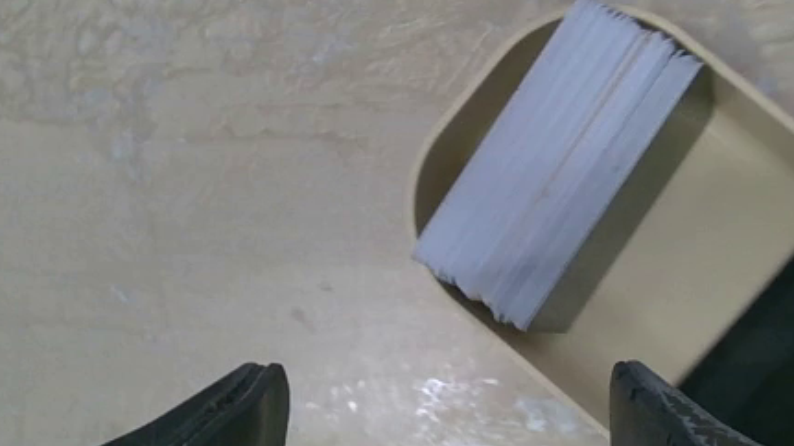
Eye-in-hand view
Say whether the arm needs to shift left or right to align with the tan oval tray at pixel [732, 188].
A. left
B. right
B
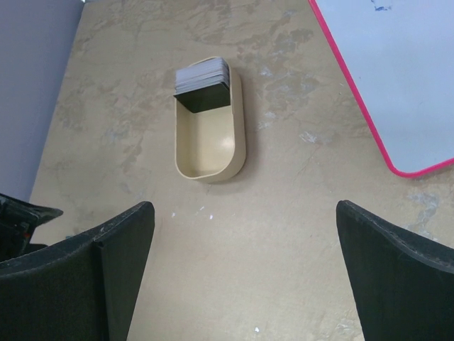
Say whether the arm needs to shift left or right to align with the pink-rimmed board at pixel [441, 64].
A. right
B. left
A
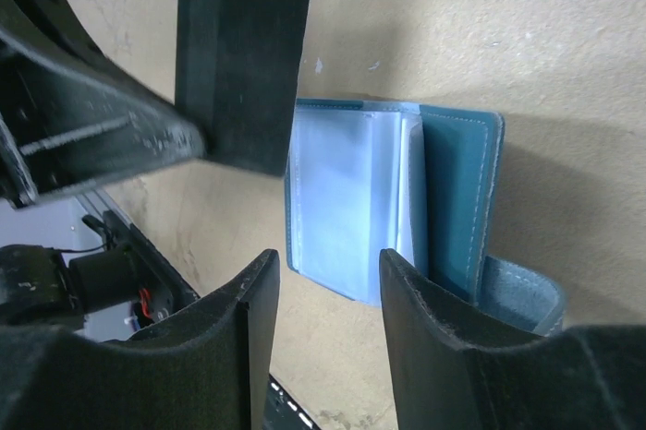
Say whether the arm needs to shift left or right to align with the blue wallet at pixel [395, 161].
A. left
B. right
B
